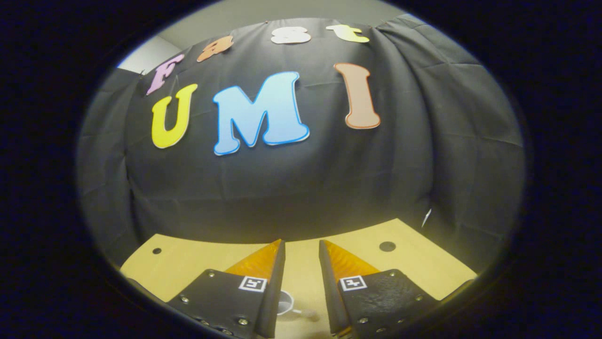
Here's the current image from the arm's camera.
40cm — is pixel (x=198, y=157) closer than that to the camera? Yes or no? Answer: No.
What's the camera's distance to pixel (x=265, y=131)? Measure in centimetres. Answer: Roughly 48.1cm.
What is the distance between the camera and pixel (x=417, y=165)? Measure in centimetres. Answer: Roughly 51.4cm.
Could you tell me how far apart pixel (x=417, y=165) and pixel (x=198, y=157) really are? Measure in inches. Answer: Roughly 36.1in.
